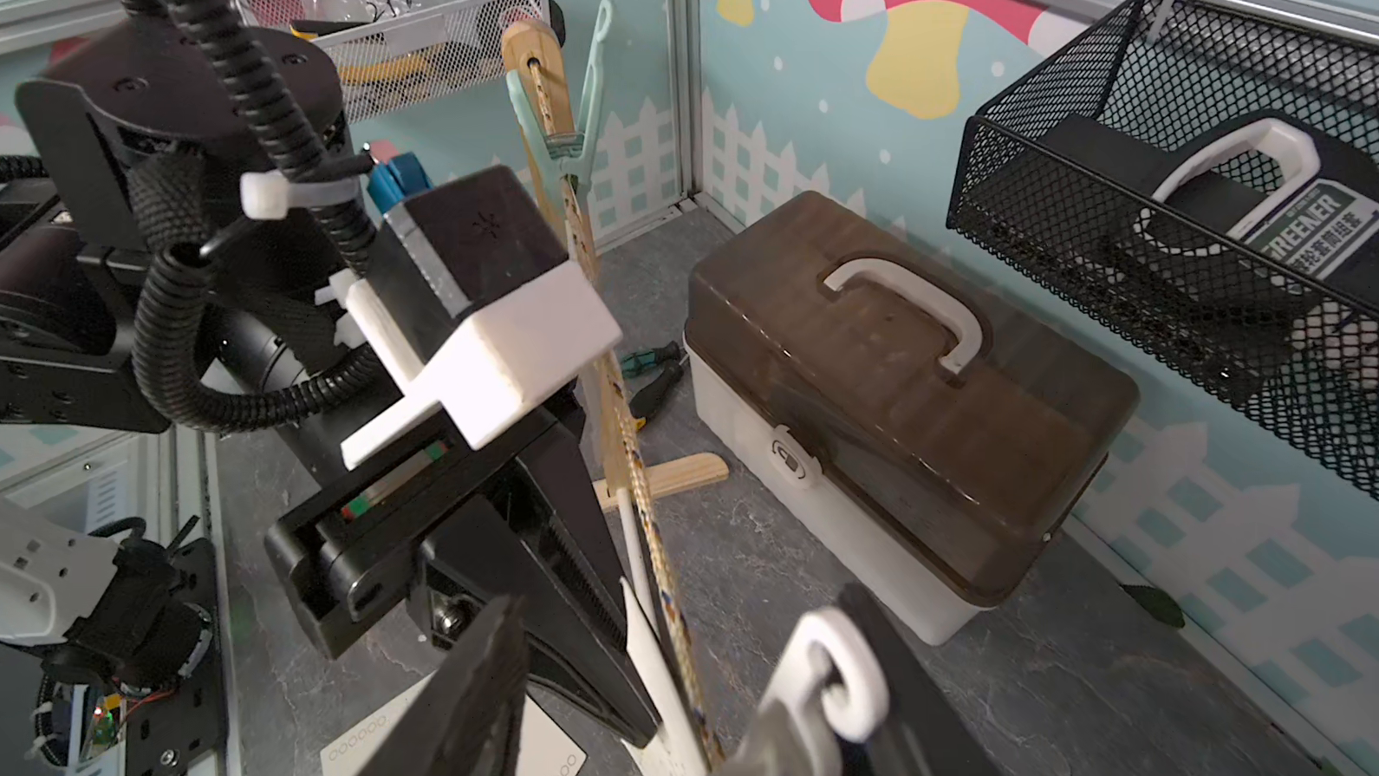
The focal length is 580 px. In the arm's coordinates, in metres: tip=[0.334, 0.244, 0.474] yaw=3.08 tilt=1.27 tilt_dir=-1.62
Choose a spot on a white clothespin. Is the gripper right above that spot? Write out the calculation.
White clothespin: at (803, 714)
Where the gripper would land: below the image
Error right in the image ≈ 0.017 m
Error up in the image ≈ -0.014 m (measured parallel to the ground, though from here the point appears above the landing spot)
Image right, in the arm's axes = (cos(yaw), sin(yaw)) = (cos(3.08), sin(3.08)) = (-0.998, 0.062)
Image up, in the arm's axes = (-sin(yaw), cos(yaw)) = (-0.062, -0.998)
Move = error right × image right + error up × image up = 0.017 × (-0.998, 0.062) + (-0.014) × (-0.062, -0.998) = (-0.016, 0.015) m
Target = tip + move = (0.334, 0.244) + (-0.016, 0.015) = (0.318, 0.259) m
Length of the move = √((-0.016)² + 0.015²) = 0.022 m
Lined up (within 0.02 m)? 0.022 ≥ 0.02, so no
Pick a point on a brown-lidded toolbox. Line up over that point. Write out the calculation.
Brown-lidded toolbox: at (885, 381)
Where the gripper would land: below the image
Error right in the image ≈ 0.149 m
Error up in the image ≈ 0.242 m
Image right, in the arm's axes = (cos(yaw), sin(yaw)) = (cos(3.08), sin(3.08)) = (-0.998, 0.062)
Image up, in the arm's axes = (-sin(yaw), cos(yaw)) = (-0.062, -0.998)
Move = error right × image right + error up × image up = 0.149 × (-0.998, 0.062) + 0.242 × (-0.062, -0.998) = (-0.164, -0.232) m
Target = tip + move = (0.334, 0.244) + (-0.164, -0.232) = (0.170, 0.012) m
Length of the move = √((-0.164)² + (-0.232)²) = 0.284 m
Already lined up (within 0.02 m)? 0.284 ≥ 0.02, so no
